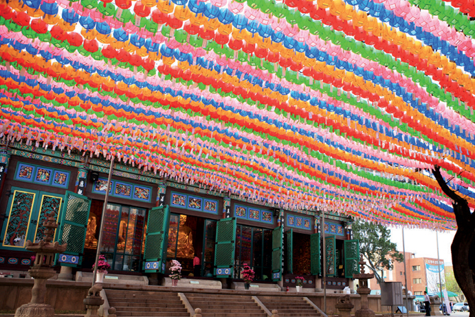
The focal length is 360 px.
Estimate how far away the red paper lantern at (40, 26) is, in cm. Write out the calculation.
Edge pixels: (30, 25), (47, 25)
Real size ~ 22.9 cm
Size in pixels = 47 - 30 = 17 px
Distance = focal length * real size / size in pixels = 360 * 22.9 / 17 = 484.9 cm
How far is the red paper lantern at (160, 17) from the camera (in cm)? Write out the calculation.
Edge pixels: (151, 16), (167, 16)
Real size ~ 19.7 cm
Size in pixels = 167 - 151 = 16 px
Distance = focal length * real size / size in pixels = 360 * 19.7 / 16 = 443.2 cm
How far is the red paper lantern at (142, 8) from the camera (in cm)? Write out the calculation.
Edge pixels: (134, 5), (149, 14)
Real size ~ 20.6 cm
Size in pixels = sqrt((149 - 134)**2 + (14 - 5)**2) = 17 px
Distance = focal length * real size / size in pixels = 360 * 20.6 / 17 = 436.2 cm
